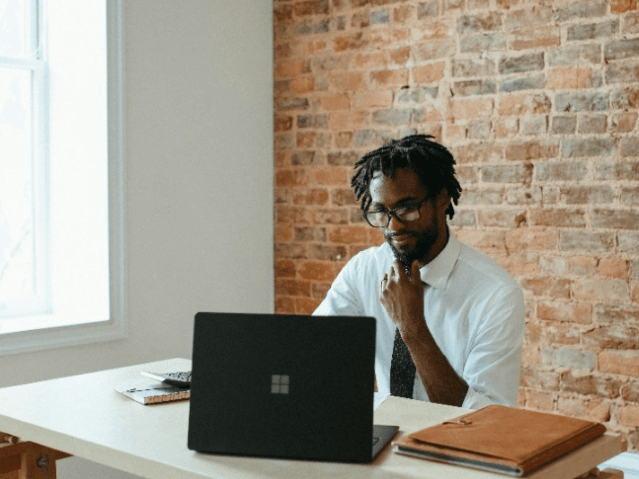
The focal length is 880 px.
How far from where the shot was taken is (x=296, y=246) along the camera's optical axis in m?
4.01

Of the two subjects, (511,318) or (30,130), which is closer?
(511,318)

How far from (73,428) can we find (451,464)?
76 cm

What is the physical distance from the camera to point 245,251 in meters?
4.00

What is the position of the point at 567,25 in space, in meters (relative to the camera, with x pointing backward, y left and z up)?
(-3.07, -0.87, 0.75)

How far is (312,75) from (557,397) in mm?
1760

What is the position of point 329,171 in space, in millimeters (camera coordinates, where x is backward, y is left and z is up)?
(-3855, -46, 297)

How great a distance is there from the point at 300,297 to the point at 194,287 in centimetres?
49

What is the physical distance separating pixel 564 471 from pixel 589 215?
167 cm

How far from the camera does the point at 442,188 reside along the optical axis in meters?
2.49

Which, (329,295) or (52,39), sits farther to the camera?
(52,39)

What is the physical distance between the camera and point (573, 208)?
3067mm

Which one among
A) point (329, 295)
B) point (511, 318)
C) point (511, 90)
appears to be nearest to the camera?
point (511, 318)

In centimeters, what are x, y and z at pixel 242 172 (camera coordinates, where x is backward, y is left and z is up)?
(-397, 34, 30)

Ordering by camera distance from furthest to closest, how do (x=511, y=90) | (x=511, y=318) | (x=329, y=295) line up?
1. (x=511, y=90)
2. (x=329, y=295)
3. (x=511, y=318)

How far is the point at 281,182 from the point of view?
13.4ft

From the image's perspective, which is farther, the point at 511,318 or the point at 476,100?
the point at 476,100

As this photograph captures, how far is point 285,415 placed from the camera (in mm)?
1542

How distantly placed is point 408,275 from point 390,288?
8 cm

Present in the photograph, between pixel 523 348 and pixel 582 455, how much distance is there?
5.43ft

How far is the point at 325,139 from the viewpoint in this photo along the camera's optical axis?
387 centimetres

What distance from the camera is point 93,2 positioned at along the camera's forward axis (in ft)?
11.4

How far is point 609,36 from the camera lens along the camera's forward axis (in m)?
2.97
